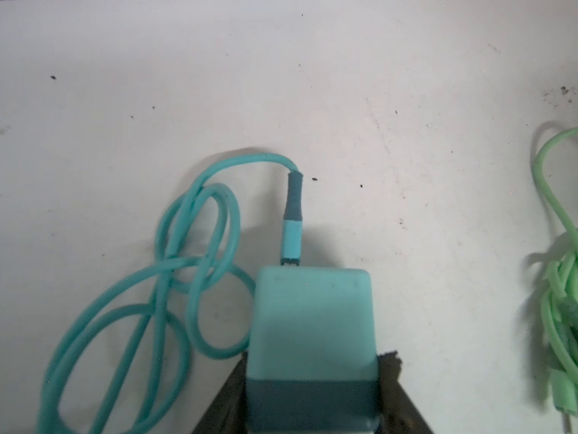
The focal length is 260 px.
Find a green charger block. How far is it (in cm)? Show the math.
Pixel: (312, 387)
Endpoints: (248, 349), (376, 348)
Apparent size = √((376 − 248)² + (349 − 348)²) = 128 px
Physical size ≈ 3.9 cm
Distance = focal length × physical size / apparent size = 260 × 3.9 / 128 = 7.9 cm
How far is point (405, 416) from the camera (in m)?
0.07
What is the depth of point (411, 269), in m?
0.12
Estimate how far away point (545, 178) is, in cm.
14.7
